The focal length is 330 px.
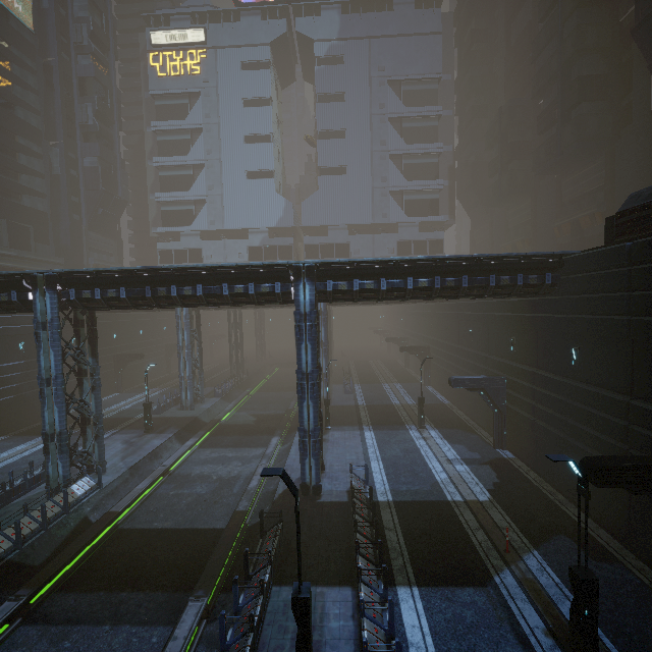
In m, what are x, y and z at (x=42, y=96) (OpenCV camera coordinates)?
(-42.18, -34.16, 48.47)

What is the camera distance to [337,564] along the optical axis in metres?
12.4

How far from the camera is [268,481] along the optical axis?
67.6ft

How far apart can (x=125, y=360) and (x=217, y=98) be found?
45.9 meters

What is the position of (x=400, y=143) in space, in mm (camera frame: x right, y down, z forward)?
(12554, -30659, 54656)

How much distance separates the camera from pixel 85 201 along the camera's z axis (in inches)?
2053

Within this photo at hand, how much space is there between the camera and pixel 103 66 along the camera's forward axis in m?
53.8

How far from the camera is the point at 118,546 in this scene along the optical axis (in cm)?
1533

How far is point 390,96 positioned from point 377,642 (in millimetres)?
65957

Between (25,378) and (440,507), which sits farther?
(25,378)

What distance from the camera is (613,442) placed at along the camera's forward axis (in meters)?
13.2

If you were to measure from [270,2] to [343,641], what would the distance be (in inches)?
3054

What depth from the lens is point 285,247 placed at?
56.5 metres

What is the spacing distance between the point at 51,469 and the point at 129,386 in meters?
29.1

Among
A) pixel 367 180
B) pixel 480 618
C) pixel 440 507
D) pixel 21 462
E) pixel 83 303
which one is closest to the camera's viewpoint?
pixel 480 618

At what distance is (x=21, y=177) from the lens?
45.3 m

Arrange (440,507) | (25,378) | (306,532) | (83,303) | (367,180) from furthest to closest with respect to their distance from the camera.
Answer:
(367,180), (25,378), (83,303), (440,507), (306,532)

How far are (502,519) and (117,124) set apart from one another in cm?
7368

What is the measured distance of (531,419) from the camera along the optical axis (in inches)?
743

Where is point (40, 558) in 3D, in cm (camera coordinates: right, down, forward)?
(-1237, 1007, 1411)

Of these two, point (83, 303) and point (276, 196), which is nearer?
point (83, 303)

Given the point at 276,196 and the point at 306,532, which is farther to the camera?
the point at 276,196

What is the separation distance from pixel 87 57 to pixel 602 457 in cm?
7719
